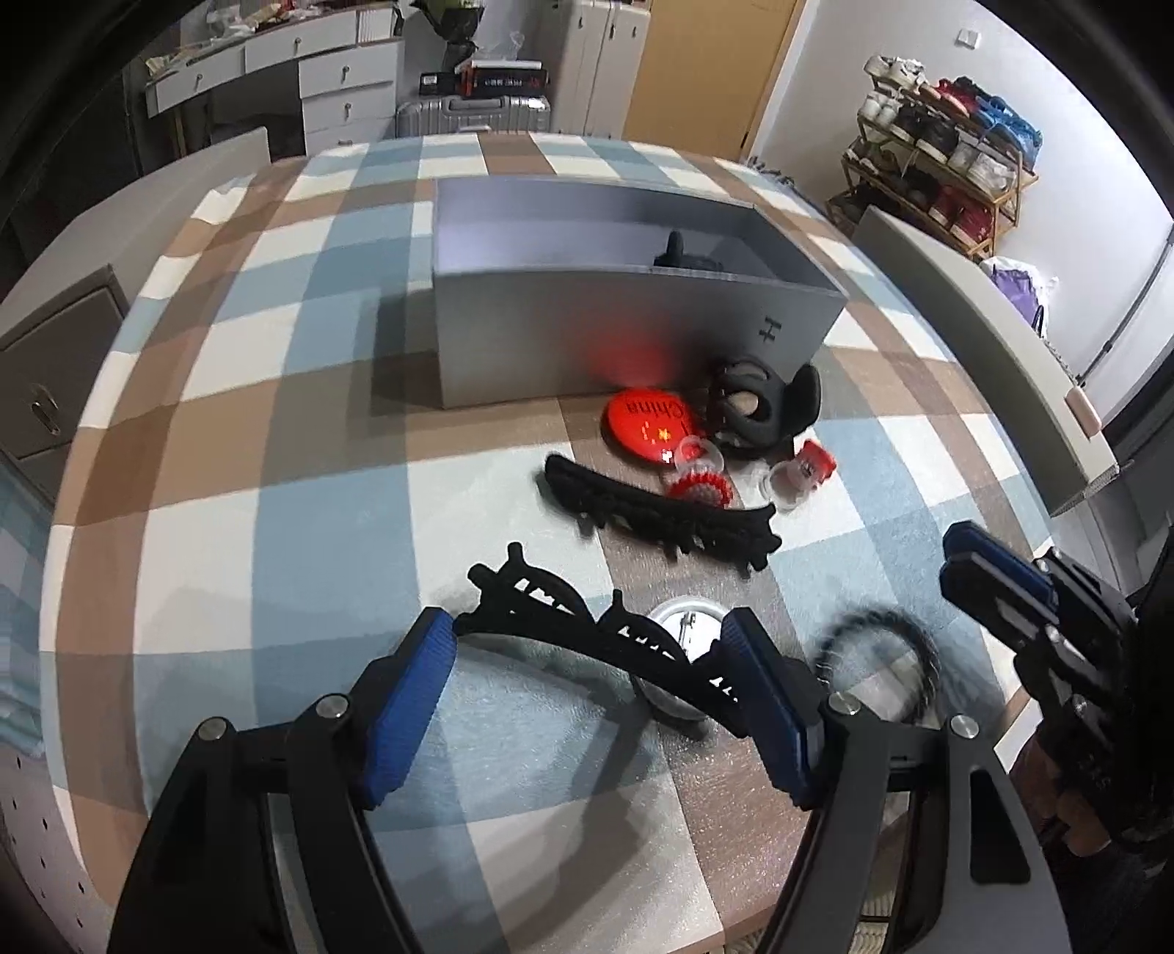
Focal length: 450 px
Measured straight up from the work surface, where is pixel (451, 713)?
It's 0.0 centimetres up.
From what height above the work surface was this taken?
It's 14.0 centimetres up.
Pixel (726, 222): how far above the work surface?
Its height is 4.8 centimetres.
